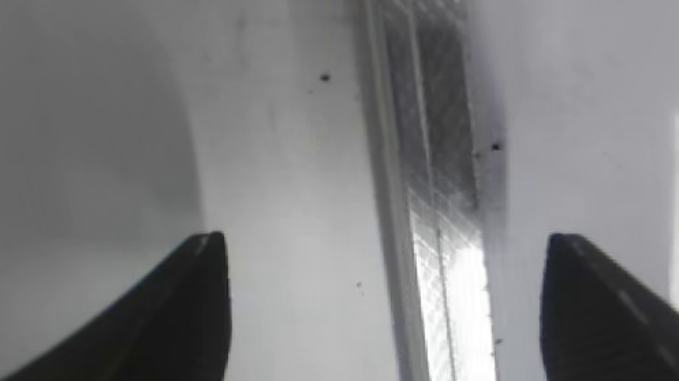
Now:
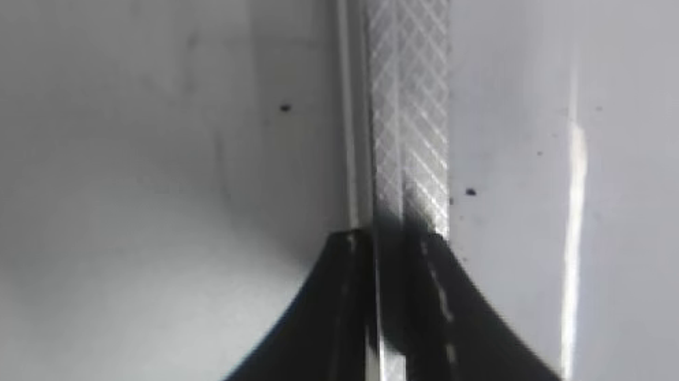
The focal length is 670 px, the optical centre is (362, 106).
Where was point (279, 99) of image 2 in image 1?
[319, 70]
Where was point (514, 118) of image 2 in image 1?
[535, 78]
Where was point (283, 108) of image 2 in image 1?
[323, 78]
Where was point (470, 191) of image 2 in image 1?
[495, 146]
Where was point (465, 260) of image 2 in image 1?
[497, 211]
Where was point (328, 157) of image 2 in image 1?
[365, 119]
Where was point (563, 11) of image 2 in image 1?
out of view
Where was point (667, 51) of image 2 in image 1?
out of view
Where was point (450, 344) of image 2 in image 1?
on the gripper
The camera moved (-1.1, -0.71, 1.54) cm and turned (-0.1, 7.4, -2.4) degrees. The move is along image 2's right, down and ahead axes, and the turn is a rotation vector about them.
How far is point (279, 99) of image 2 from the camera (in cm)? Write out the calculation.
In image 1: (319, 70)
Lens distortion: small
Corrected for the turn = (319, 70) rotated by (0.1, -7.4, 2.4) degrees = (233, 65)
Shift in x = 233 − 279 = -46 px
Pixels from centre = 233 − 362 = -129 px
Depth = (focal length × move right − pixels from centre × move ahead) / shift = (670 × (-1.1) − (-129) × 1.54) / (-46) = (-737 − (-198.66)) / (-46) = -538.34 / (-46) = 11.7 cm
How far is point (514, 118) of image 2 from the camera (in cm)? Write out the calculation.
In image 1: (535, 78)
Lens distortion: small
Corrected for the turn = (535, 78) rotated by (0.1, -7.4, 2.4) degrees = (446, 83)
Shift in x = 446 − 514 = -68 px
Pixels from centre = 446 − 362 = 84 px
Depth = (focal length × move right − pixels from centre × move ahead) / shift = (670 × (-1.1) − 84 × 1.54) / (-68) = (-737 − 129.36) / (-68) = -866.36 / (-68) = 12.7 cm
